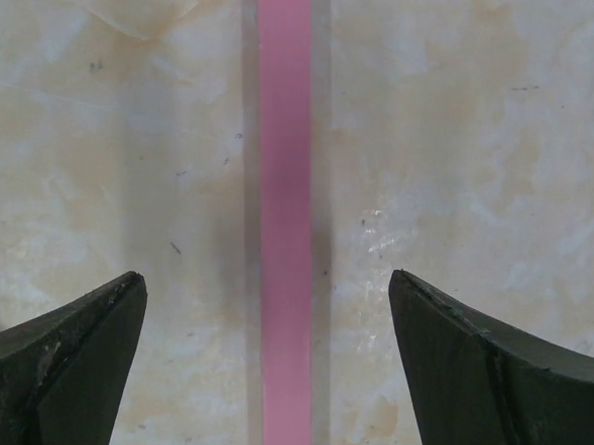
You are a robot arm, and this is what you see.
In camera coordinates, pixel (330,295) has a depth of 19.9 centimeters.
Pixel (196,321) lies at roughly 19.4 centimeters from the camera.
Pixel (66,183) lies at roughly 18.1 centimeters from the camera.
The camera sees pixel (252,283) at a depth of 19.4 centimeters.
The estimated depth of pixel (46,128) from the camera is 17.8 centimeters.
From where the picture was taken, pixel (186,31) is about 17.9 centimeters away.
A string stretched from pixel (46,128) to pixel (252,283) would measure 11.0 centimeters.
